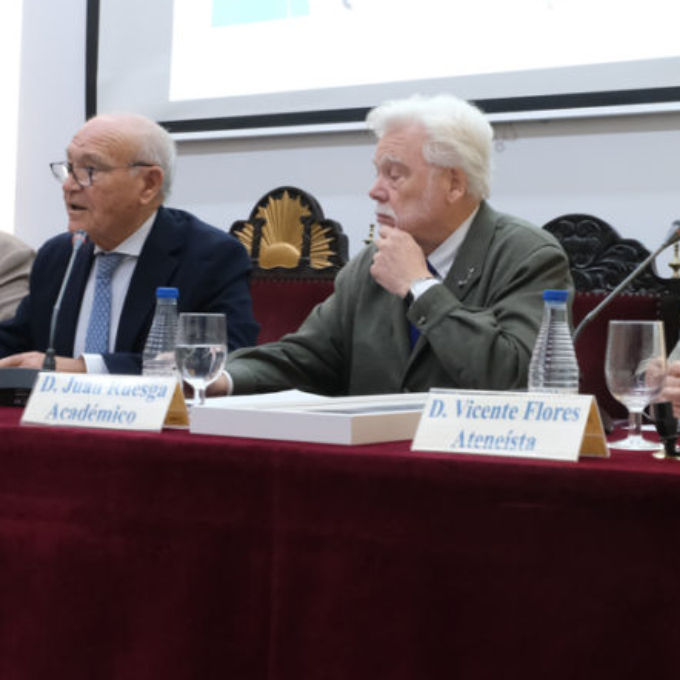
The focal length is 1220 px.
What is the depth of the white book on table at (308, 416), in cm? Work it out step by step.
Edge pixels: (188, 413), (420, 421)
True size across the line of sight ≈ 24.6 cm
Size in pixels = √((420 - 188)² + (421 - 413)²) = 232 px
Depth = focal length · true size / size in pixels = 1220 · 24.6 / 232 = 129.4 cm
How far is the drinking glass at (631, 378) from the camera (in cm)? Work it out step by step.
Edge pixels: (634, 320), (634, 450)
True size across the line of sight ≈ 14.0 cm
Size in pixels = 450 - 320 = 130 px
Depth = focal length · true size / size in pixels = 1220 · 14.0 / 130 = 131.4 cm
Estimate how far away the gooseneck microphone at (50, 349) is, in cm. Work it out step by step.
Edge pixels: (80, 229), (45, 371)
True size across the line of sight ≈ 30.3 cm
Size in pixels = √((80 - 45)² + (371 - 229)²) = 146 px
Depth = focal length · true size / size in pixels = 1220 · 30.3 / 146 = 253.2 cm
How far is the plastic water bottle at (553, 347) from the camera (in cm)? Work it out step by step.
Edge pixels: (556, 289), (553, 393)
True size across the line of sight ≈ 12.0 cm
Size in pixels = √((556 - 553)² + (393 - 289)²) = 104 px
Depth = focal length · true size / size in pixels = 1220 · 12.0 / 104 = 140.8 cm
